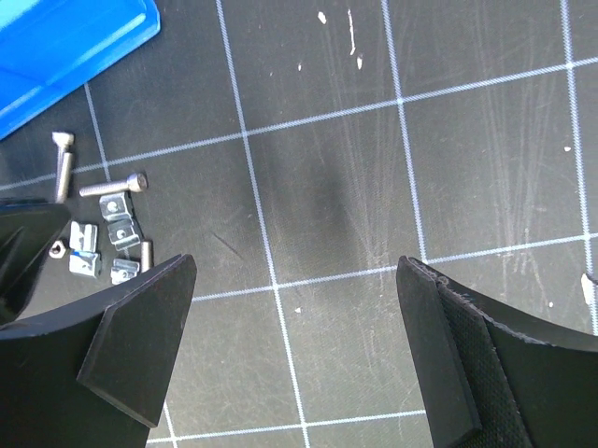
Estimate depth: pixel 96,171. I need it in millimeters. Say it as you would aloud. two hundred sixty-two millimetres
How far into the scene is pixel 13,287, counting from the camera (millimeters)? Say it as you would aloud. two hundred two millimetres
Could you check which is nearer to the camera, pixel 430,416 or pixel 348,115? pixel 430,416
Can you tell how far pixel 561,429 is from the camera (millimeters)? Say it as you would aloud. sixty millimetres
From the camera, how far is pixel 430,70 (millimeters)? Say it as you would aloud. two hundred thirty-one millimetres
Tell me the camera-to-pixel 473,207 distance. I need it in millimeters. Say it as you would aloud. two hundred forty millimetres
